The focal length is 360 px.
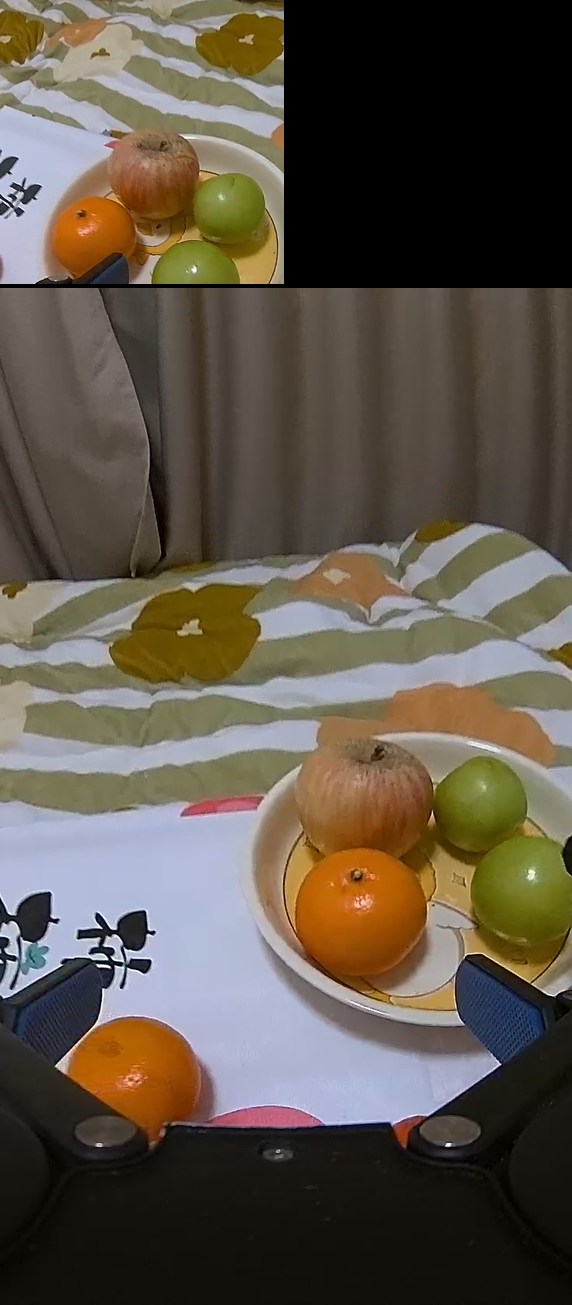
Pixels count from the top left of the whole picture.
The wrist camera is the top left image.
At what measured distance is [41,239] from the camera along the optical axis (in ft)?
0.85

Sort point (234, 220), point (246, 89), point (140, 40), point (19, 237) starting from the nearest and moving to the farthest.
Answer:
point (234, 220), point (19, 237), point (246, 89), point (140, 40)

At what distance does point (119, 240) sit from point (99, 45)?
0.86m

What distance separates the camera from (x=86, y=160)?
1.242 ft

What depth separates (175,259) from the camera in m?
0.21

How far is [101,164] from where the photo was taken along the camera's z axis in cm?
31.8

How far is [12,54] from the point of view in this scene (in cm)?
108.9

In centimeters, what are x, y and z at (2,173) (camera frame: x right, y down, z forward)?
(-16.2, 3.2, 39.1)

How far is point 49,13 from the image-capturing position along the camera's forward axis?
125.0 cm

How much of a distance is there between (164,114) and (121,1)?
85.4 centimetres

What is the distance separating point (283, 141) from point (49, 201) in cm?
42.0

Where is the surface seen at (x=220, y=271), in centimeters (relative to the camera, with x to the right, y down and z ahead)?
(4.3, 7.4, 19.3)

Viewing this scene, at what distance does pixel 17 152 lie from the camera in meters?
0.41

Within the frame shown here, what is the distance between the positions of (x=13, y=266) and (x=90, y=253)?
0.338 ft

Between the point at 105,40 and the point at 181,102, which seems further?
the point at 105,40

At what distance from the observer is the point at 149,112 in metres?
0.77

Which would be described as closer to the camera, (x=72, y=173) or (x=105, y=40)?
(x=72, y=173)

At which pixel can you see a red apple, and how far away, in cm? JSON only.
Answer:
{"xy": [153, 175], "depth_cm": 25.1}
